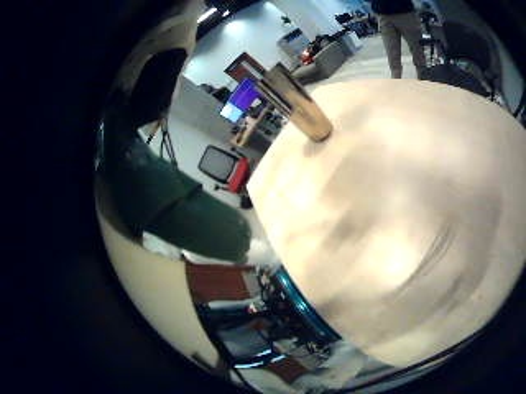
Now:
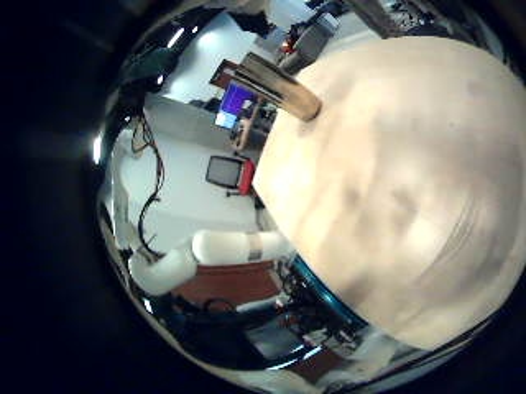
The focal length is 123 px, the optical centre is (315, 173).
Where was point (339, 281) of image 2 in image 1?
[318, 297]
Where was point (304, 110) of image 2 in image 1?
[315, 131]
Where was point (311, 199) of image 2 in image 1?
[305, 217]
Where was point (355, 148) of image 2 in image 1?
[356, 180]
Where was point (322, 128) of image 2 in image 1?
[329, 153]
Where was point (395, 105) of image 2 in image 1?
[399, 149]
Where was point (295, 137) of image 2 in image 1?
[300, 154]
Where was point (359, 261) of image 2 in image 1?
[341, 281]
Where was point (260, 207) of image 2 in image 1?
[245, 208]
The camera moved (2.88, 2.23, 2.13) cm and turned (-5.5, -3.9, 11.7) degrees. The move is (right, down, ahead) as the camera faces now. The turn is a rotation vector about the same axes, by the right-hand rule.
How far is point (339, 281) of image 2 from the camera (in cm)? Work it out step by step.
In image 1: (318, 297)
Lens distortion: too large to triangulate
Depth by eye ≈ 21.3 cm
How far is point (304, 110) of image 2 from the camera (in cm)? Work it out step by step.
In image 1: (315, 131)
Lens distortion: small
Corrected for the turn = (315, 131) rotated by (5.5, 3.9, -11.7) degrees = (313, 117)
Shift in x = 313 − 304 = 9 px, too small to triangulate
Depth by eye ≈ 36.1 cm
